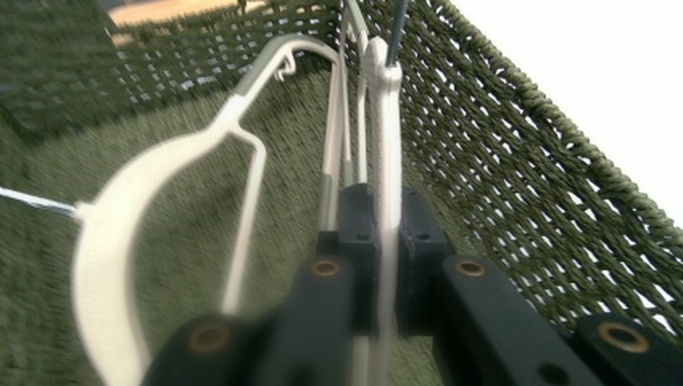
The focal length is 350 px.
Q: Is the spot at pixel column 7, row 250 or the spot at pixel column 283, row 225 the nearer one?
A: The spot at pixel column 7, row 250
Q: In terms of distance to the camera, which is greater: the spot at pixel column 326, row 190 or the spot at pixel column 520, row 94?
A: The spot at pixel column 326, row 190
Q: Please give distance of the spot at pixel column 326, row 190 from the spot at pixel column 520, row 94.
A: 13.3 centimetres
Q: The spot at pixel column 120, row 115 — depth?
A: 26.2 centimetres
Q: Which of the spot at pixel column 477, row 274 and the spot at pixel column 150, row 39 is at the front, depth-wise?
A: The spot at pixel column 477, row 274
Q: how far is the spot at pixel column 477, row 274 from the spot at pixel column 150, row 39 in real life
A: 25.6 centimetres
